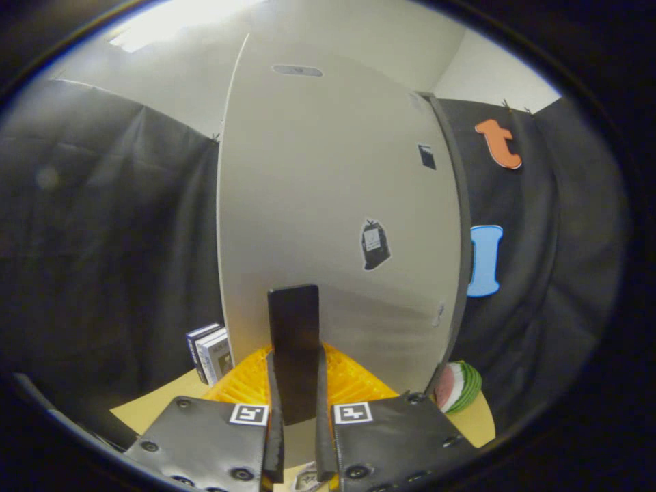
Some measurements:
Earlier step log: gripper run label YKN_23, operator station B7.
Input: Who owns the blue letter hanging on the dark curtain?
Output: The photo can't show who owns it.
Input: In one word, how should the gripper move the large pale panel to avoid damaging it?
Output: Slowly
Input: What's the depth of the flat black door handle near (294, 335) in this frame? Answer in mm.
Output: 129 mm.
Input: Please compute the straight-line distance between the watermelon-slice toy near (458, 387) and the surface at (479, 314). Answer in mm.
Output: 356 mm.
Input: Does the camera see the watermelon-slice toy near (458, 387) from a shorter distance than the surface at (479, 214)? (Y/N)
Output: Y.
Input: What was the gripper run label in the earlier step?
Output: It was YKN_23
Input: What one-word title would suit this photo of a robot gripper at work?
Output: Gripping
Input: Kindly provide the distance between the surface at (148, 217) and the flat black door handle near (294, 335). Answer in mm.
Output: 855 mm.
